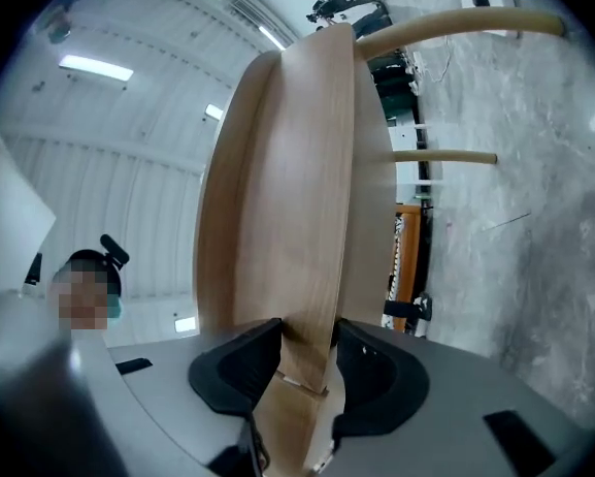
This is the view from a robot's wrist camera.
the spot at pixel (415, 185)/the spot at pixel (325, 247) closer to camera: The spot at pixel (325, 247)
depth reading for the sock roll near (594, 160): Not in this picture
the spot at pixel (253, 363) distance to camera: 66 millimetres
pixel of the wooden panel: (292, 220)
